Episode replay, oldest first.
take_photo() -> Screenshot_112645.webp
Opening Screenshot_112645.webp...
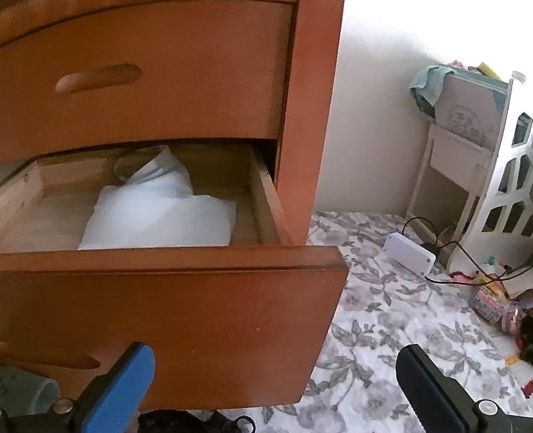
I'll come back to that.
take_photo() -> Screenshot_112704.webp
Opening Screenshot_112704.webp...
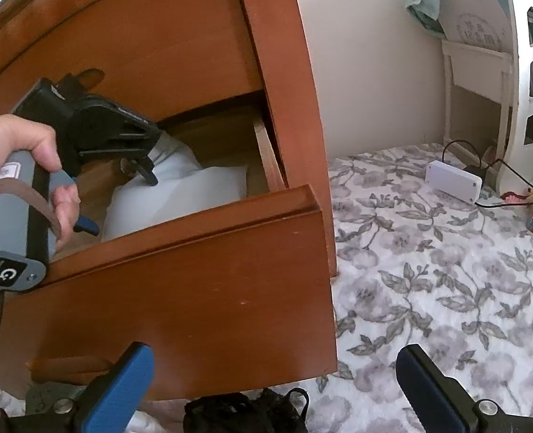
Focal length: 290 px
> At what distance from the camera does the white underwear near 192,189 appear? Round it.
28 cm
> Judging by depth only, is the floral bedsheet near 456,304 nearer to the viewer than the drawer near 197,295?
No
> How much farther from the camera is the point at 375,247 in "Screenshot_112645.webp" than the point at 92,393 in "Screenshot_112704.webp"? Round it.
54 cm
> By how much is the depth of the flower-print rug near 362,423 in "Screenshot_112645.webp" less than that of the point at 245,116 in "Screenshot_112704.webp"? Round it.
9 cm
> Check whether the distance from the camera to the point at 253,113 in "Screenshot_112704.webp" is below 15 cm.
No
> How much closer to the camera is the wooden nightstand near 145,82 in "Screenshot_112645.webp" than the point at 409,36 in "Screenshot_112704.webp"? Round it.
28 cm
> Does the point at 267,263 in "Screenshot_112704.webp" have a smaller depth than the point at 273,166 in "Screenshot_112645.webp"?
Yes
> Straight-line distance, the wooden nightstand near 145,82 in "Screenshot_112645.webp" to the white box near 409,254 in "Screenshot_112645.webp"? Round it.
55 cm
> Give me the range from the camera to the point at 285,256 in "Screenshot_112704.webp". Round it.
11 cm
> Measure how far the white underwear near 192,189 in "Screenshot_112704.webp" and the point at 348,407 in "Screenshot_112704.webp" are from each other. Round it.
28 cm
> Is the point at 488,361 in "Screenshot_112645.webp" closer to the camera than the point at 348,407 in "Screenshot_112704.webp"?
No
